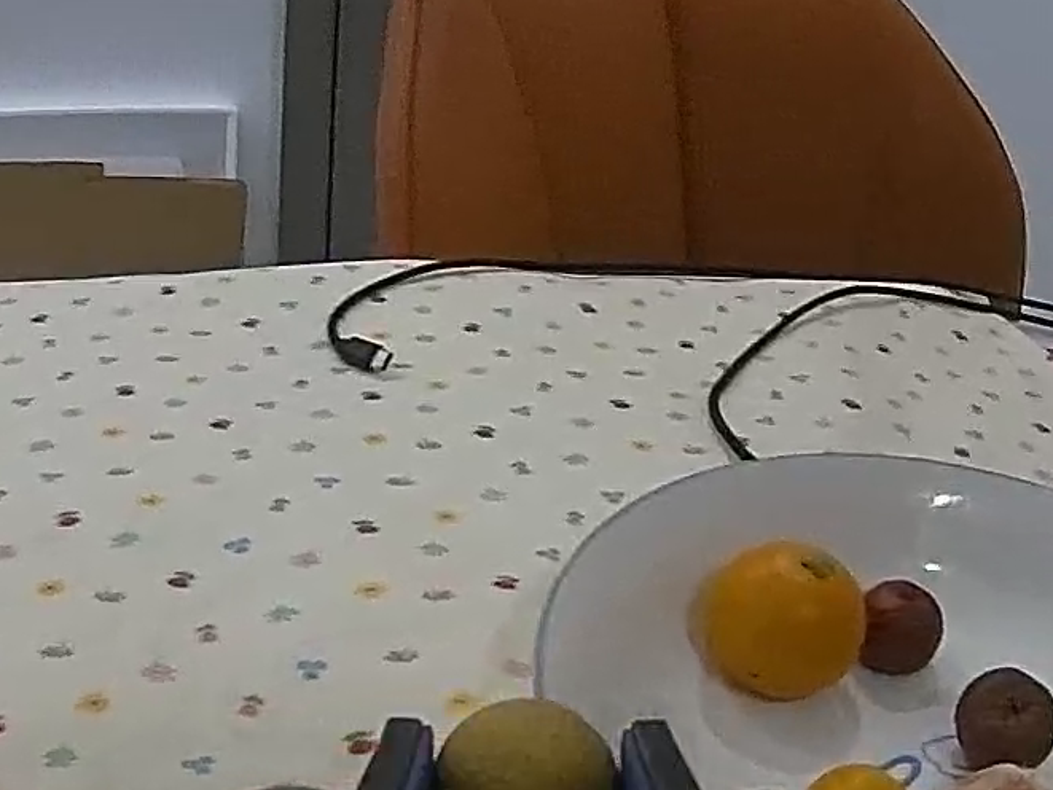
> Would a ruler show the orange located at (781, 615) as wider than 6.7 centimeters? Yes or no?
no
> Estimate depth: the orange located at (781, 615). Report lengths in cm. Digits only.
27.4
